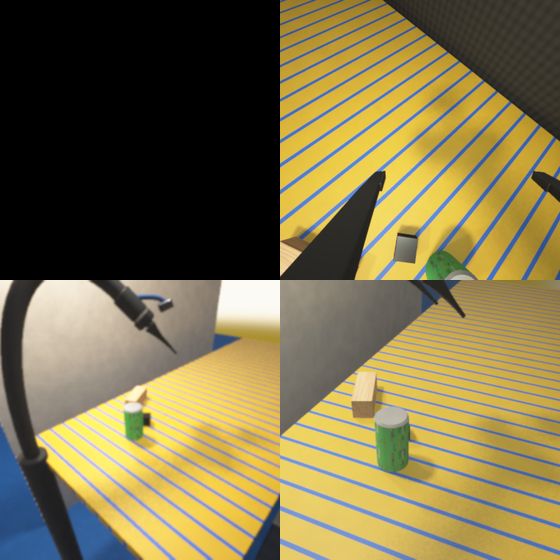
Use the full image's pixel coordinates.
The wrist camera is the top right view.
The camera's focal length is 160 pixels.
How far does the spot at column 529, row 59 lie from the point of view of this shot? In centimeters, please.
42.8 centimeters
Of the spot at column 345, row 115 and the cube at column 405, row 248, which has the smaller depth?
the cube at column 405, row 248
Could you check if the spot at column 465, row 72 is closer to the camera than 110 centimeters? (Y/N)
Y
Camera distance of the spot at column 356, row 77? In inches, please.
19.0 inches
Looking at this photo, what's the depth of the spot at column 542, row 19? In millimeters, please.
362 millimeters
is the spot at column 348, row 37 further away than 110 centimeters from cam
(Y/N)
N
